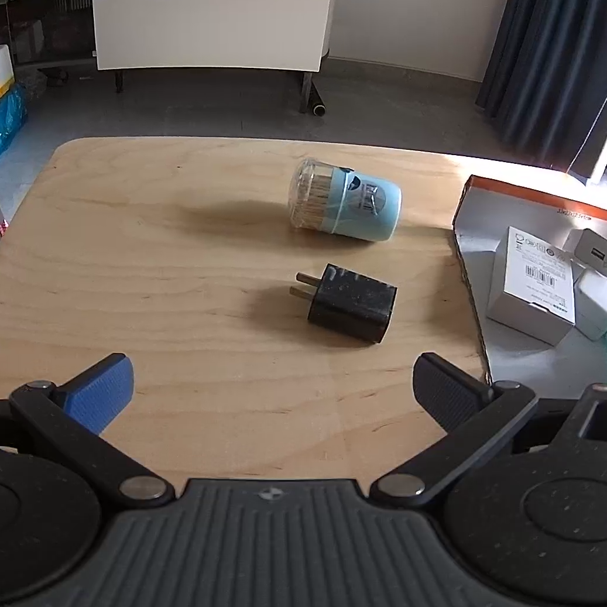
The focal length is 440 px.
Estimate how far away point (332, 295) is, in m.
0.242
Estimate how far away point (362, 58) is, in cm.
148.9
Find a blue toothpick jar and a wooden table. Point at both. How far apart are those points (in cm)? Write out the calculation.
Blue toothpick jar: pixel (345, 207), depth ≈ 28.3 cm
Wooden table: pixel (136, 268), depth ≈ 27.0 cm
Gap in the image plane ≈ 14.0 cm
Depth gap = 28.3 - 27.0 = 1.3 cm
Distance = √(gap in the image plane² + depth gap²) = √(14.0² + 1.3²) = 14.1 cm
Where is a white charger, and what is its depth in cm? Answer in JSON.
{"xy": [597, 253], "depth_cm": 26.6}
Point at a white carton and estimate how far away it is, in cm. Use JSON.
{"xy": [533, 285], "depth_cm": 25.1}
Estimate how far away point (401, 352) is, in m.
0.241
